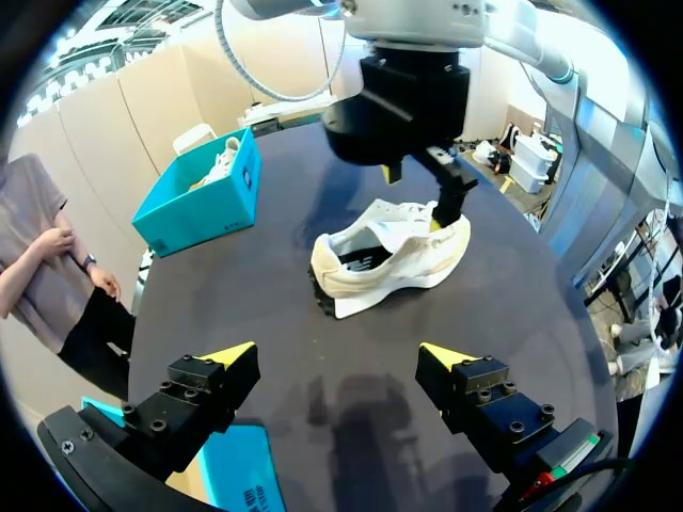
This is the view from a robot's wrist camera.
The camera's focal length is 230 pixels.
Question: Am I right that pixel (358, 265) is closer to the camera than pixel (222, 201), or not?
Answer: Yes.

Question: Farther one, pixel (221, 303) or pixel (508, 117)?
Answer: Pixel (508, 117).

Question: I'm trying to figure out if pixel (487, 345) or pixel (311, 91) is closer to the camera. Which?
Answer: Pixel (487, 345).

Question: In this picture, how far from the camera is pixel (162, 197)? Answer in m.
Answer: 0.504m.

